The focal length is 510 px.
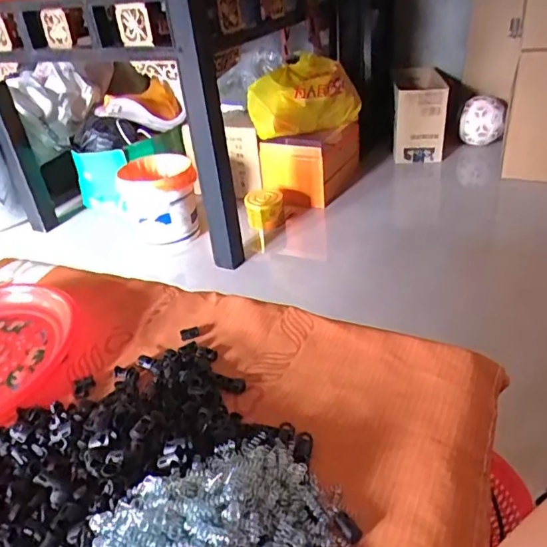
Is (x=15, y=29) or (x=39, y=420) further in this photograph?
(x=15, y=29)

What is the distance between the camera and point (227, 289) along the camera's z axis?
205.1 centimetres

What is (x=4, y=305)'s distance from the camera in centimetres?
59.5

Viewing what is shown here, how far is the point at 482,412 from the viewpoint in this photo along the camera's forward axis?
1.468 feet

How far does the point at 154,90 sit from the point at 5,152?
0.597m

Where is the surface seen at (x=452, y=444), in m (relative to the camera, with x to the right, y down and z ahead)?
(0.144, 0.137, 0.406)

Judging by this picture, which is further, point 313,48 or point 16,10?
point 313,48

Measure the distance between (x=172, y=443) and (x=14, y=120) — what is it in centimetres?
170.6

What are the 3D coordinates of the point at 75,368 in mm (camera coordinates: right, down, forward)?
(-206, 99, 528)

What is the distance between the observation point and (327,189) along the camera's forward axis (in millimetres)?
2043

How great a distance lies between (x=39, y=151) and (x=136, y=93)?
0.454 m

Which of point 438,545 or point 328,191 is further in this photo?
point 328,191

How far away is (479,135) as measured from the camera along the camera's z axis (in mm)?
2475

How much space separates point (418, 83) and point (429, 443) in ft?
7.556

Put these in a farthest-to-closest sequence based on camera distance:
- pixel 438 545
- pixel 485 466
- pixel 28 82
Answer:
pixel 28 82 → pixel 485 466 → pixel 438 545

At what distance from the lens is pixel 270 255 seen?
1971 mm

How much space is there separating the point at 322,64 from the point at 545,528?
1763 mm

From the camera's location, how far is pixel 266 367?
501mm

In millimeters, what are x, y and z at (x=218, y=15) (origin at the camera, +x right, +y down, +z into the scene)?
(-143, -670, 1318)

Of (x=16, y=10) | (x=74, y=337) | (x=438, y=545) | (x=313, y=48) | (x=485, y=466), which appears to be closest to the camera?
(x=438, y=545)

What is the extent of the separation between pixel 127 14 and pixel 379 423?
4.078 ft

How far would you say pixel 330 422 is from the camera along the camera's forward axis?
0.433 meters

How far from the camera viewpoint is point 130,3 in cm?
125.4
